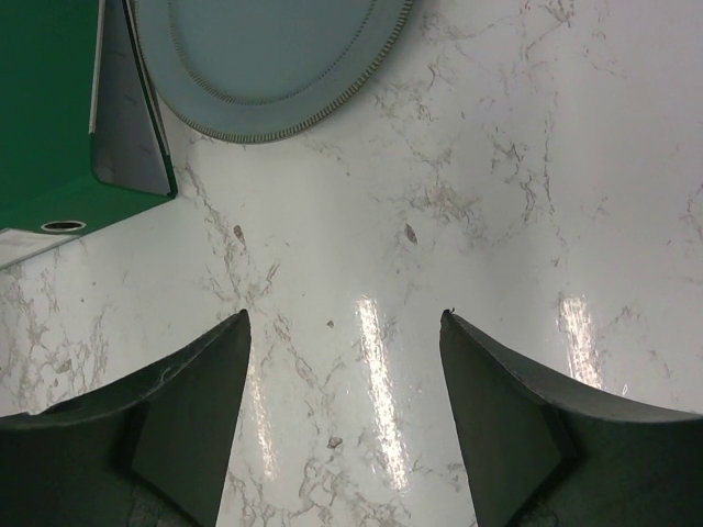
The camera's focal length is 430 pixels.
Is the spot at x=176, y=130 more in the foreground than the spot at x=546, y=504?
no
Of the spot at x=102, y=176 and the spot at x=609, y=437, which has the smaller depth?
the spot at x=609, y=437
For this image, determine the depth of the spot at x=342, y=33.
26.2 centimetres
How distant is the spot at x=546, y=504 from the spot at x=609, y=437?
2.7 centimetres
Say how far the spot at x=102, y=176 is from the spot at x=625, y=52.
31.0 centimetres
